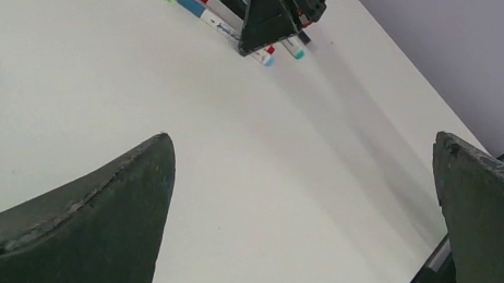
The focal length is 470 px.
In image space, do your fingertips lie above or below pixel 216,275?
In the image, the fingertips are above pixel 216,275.

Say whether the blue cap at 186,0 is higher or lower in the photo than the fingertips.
In the photo, the blue cap at 186,0 appears higher than the fingertips.

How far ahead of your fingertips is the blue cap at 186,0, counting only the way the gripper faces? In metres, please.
Looks like 0.308 meters.

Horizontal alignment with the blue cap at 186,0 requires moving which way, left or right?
Left, I think.

